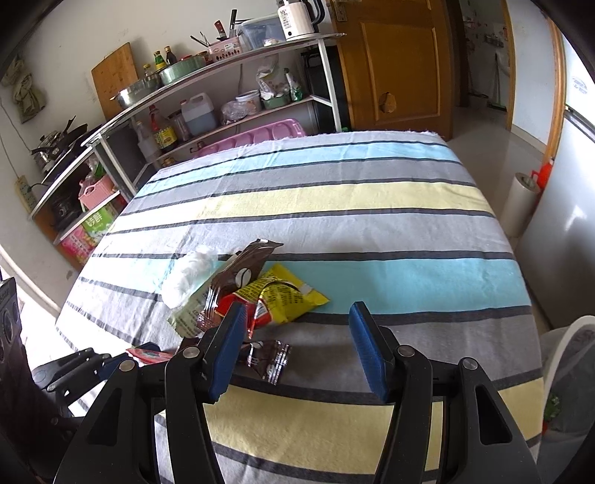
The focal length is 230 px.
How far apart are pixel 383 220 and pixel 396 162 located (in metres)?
0.108

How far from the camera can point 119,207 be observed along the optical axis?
0.946m

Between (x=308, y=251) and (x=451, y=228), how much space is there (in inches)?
5.02

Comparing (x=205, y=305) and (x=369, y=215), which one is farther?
(x=369, y=215)

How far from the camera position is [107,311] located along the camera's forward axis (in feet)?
0.643

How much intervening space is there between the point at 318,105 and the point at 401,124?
18.84 inches

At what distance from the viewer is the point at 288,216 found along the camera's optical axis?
22.2 centimetres

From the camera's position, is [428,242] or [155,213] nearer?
[428,242]

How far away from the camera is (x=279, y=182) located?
26.7cm

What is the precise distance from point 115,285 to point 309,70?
127.1cm

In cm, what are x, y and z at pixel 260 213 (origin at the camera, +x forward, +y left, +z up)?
(23.6, 3.7, 3.8)

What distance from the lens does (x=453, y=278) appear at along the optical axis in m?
0.137

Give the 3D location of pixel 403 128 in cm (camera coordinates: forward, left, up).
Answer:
(108.2, -61.7, 70.4)

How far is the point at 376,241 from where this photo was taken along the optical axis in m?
0.177

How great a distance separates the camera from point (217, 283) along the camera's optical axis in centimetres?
14.2

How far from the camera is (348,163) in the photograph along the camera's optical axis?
0.265 m

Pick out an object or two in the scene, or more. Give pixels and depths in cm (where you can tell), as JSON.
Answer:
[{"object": "small brown sachet", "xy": [270, 359], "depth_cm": 12.3}, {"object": "white bin", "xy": [569, 357]}]

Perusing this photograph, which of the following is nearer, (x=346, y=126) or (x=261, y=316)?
(x=261, y=316)
